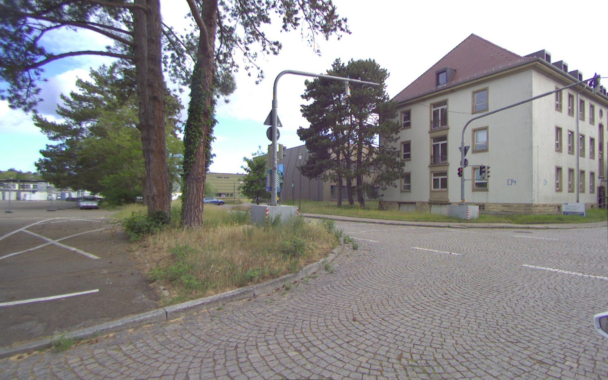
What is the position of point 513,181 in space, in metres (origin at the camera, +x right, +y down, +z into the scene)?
(17.48, -0.85, 26.31)

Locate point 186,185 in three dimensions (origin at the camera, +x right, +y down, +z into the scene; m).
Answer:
(-3.86, -0.21, 10.10)

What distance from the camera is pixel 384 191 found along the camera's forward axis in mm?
38189

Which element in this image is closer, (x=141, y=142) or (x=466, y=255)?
(x=466, y=255)

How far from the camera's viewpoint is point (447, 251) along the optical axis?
8424 mm

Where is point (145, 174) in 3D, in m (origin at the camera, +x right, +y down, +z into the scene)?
(-5.35, -0.57, 10.36)

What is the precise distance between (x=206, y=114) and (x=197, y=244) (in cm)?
454

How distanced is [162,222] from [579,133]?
131ft

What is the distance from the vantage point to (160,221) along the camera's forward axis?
10458 millimetres

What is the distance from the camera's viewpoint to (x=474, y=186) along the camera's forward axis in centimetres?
2921

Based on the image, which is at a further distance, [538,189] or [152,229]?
[538,189]

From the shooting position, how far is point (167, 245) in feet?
25.0

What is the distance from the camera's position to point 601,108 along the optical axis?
35.7 meters

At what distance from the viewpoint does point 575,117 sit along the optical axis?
31.1 m

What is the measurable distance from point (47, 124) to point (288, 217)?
4155 centimetres

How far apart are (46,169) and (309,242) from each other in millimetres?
45889

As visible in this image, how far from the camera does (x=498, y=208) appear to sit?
27233mm

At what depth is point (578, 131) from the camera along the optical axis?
31.5m

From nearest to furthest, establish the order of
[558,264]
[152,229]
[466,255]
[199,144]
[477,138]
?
[558,264] < [466,255] < [152,229] < [199,144] < [477,138]

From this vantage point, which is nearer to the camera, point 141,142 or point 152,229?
point 152,229

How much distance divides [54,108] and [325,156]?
35878mm

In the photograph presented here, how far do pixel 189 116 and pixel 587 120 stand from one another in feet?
135

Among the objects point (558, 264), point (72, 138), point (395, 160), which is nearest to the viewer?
point (558, 264)
